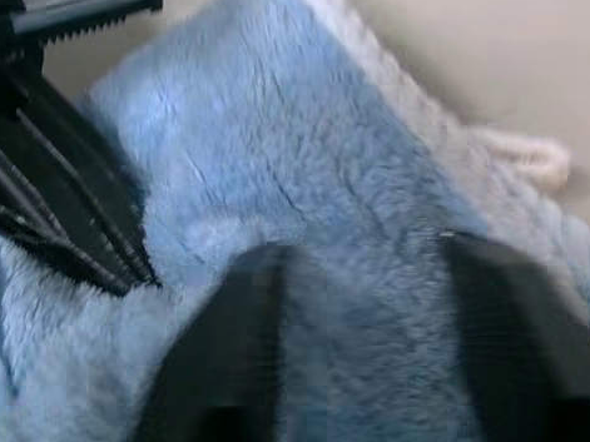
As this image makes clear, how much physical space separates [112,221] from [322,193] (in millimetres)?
52

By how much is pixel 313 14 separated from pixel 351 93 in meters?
0.03

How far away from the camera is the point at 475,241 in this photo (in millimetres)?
90

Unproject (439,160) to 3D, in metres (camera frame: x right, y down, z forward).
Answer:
(0.030, -0.012, 0.101)

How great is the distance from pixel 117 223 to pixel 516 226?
0.289 feet

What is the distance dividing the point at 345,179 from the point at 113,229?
0.06 m

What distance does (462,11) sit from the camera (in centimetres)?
15.7

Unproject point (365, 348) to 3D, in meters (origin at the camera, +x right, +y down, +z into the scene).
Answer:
(0.013, 0.024, 0.091)

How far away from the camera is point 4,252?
0.373 feet

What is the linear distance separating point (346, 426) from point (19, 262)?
0.08m

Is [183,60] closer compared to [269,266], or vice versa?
[269,266]

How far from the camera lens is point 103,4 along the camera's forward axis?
0.15 metres

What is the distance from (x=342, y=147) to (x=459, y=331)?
4.6 centimetres

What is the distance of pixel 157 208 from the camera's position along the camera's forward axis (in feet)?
0.37

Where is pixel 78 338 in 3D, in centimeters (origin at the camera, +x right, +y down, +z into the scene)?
(-4.2, 2.3, 9.7)

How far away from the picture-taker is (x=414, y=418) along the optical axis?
84 millimetres

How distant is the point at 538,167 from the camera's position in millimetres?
107

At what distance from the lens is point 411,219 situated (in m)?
0.10

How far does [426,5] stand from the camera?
6.45 inches

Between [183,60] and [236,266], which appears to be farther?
[183,60]
